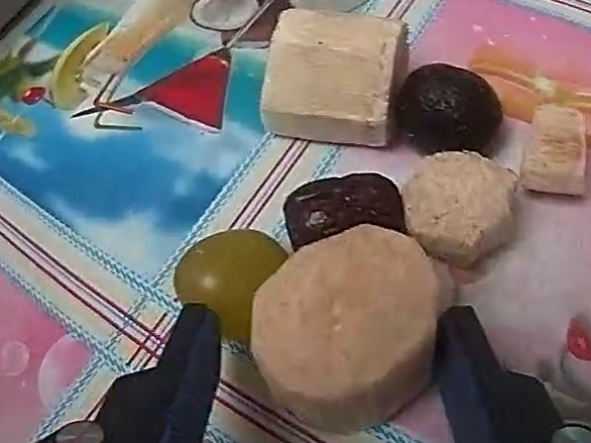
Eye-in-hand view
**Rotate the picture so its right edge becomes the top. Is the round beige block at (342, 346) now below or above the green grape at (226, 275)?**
above

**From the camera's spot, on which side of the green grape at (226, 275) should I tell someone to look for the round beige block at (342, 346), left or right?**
right

